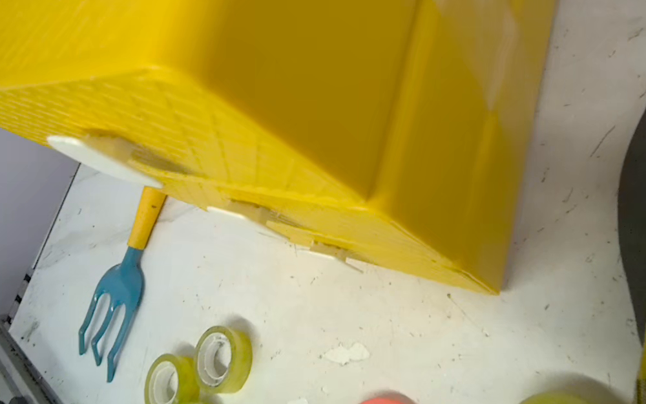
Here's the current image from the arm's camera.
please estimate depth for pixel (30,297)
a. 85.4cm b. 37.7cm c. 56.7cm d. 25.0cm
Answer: c.
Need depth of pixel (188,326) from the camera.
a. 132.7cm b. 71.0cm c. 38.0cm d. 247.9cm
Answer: c.
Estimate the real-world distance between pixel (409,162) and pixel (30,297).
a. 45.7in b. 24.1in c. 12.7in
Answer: b.
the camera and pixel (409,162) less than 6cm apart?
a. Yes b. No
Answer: b.
